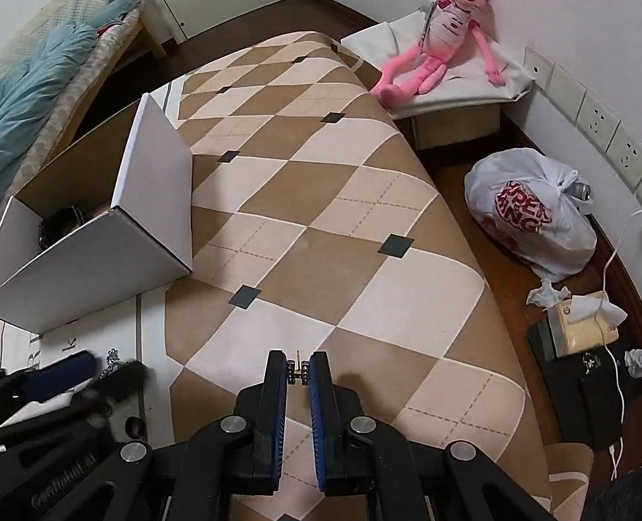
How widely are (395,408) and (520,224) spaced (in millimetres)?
475

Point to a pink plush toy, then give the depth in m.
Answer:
(436,37), 0.588 m

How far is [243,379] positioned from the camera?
0.485 feet

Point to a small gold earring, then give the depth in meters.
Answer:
(298, 374), 0.139 meters

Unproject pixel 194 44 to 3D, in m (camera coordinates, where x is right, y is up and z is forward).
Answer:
(-0.813, 1.473, 1.704)

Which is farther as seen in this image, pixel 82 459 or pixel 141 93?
pixel 141 93

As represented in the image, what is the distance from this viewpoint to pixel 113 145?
20.9 cm

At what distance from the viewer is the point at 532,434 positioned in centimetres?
10.6

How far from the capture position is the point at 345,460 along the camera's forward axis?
0.07m

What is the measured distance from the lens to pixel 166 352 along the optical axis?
16.4 cm

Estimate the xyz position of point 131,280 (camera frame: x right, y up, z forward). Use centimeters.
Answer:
(-11.7, -1.1, 17.5)

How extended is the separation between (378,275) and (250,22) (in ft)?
7.26

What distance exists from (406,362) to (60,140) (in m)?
0.94

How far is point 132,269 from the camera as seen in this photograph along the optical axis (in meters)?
0.17

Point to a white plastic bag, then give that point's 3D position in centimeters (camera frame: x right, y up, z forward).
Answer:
(531,221), at (34.6, 6.8, 44.8)

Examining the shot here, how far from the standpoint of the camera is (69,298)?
0.17 m

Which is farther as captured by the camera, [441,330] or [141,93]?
[141,93]

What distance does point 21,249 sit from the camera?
0.651 feet

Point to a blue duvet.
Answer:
[10, 121]

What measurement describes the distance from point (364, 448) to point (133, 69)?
2662 mm

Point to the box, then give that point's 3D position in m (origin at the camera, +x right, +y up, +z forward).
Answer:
(100, 242), at (-0.114, 0.011, 0.140)

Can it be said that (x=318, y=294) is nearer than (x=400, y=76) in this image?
Yes
